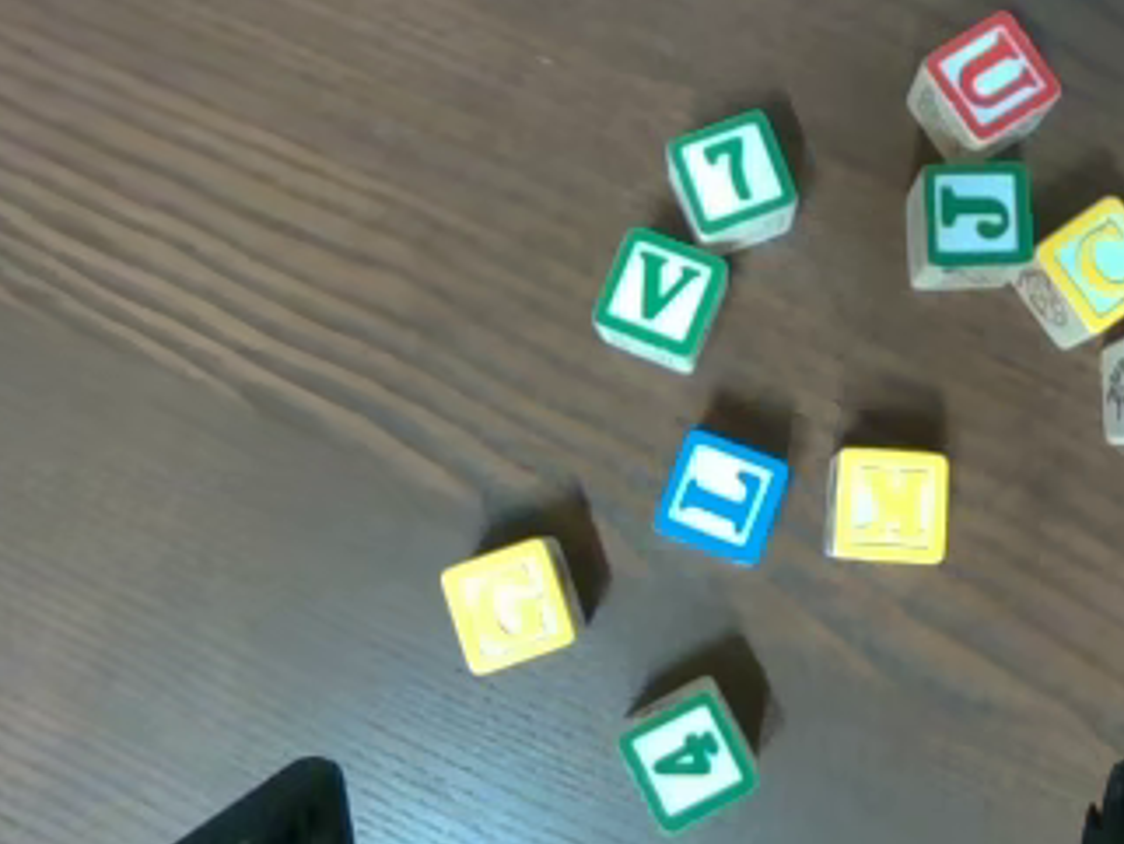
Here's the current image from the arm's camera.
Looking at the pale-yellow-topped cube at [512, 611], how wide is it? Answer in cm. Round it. around 3 centimetres
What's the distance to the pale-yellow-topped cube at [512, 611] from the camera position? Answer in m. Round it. around 0.31 metres
